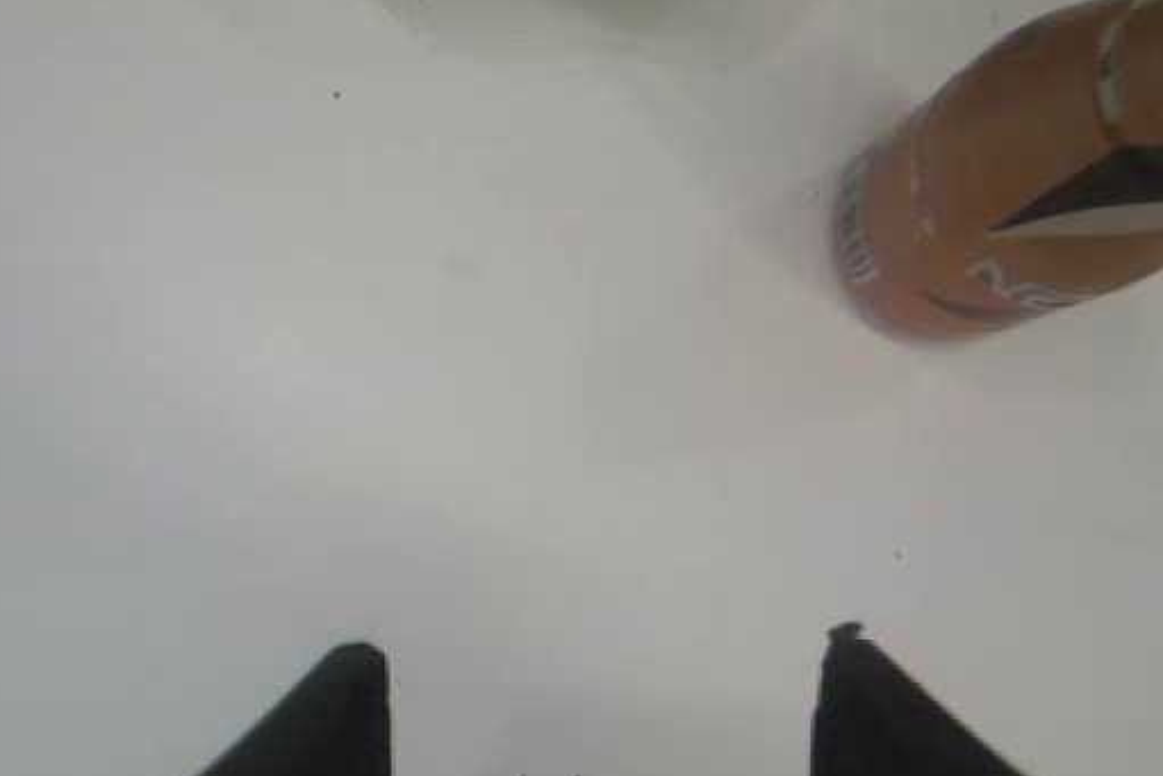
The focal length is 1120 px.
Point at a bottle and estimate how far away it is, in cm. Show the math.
Position in the image: (1095, 144)
Opposite edges: (1039, 21), (1162, 268)
Apparent size = sqrt((1162 - 1039)^2 + (268 - 21)^2) = 276 px
Real size: about 5.1 cm
Distance from the camera = focal length * real size / apparent size = 1120 * 5.1 / 276 = 20.7 cm
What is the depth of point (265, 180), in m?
0.272
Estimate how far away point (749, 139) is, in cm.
29.1
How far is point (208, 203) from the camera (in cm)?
27.0
